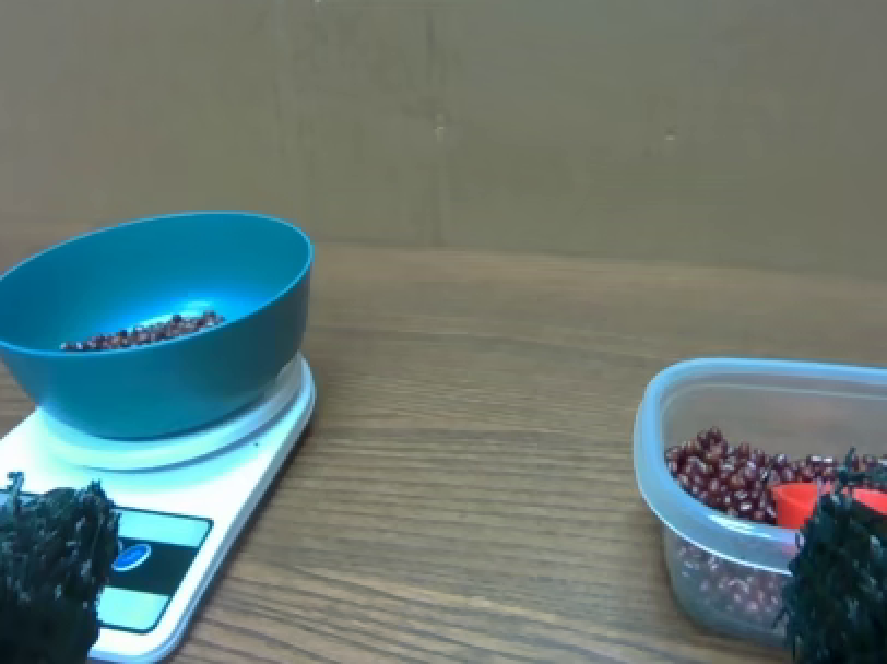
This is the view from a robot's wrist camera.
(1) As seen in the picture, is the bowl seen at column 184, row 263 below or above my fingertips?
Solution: above
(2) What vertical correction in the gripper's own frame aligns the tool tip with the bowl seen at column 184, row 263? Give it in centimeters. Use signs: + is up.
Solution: -11.4
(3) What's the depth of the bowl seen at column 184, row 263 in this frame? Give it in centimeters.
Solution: 45.1
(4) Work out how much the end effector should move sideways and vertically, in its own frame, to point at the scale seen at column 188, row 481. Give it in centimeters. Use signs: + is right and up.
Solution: (-13.4, -16.7)
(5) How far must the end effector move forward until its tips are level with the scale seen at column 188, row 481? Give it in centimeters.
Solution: 19.7
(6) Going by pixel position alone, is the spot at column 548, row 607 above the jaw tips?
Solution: no
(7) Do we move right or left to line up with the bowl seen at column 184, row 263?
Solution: left
